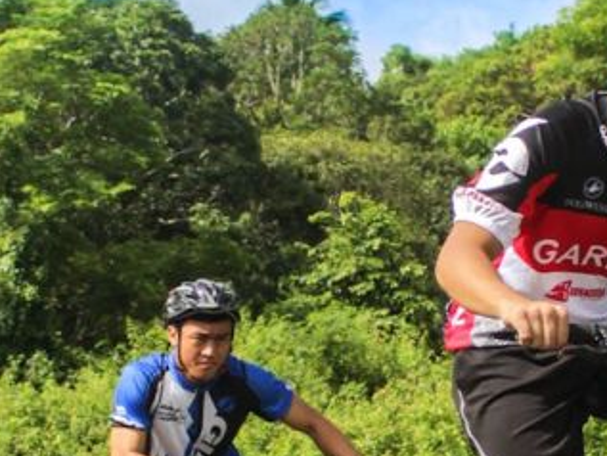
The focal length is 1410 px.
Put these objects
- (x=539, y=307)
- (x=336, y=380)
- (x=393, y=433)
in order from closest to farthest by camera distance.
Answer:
(x=539, y=307) < (x=393, y=433) < (x=336, y=380)

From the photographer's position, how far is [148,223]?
35.4 metres

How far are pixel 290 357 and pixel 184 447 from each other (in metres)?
14.9

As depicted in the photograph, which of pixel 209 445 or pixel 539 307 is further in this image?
pixel 209 445

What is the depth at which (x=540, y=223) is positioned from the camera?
3.78m

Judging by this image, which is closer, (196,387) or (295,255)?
(196,387)

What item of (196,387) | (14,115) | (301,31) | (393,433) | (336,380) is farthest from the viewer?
(301,31)

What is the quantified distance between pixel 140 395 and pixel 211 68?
34.2 m

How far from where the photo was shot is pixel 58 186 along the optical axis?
1224 inches

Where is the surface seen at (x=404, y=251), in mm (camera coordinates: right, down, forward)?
(2246, 528, 31274)

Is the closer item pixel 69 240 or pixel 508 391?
pixel 508 391

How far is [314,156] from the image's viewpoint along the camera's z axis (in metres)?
38.5

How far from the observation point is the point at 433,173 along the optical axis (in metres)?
39.8

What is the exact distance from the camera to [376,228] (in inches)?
1213

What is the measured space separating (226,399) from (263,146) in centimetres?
3362

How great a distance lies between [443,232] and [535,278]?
33.7m

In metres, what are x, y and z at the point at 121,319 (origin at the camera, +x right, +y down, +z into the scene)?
(-3.91, 1.98, 31.22)

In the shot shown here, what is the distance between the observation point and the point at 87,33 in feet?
114

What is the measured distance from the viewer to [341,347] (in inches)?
836

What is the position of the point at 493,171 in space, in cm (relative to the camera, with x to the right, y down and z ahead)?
(49, -15, 364)

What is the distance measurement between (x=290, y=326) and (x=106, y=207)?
1075 cm

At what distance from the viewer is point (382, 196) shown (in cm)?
3756

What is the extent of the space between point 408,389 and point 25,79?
1635 cm
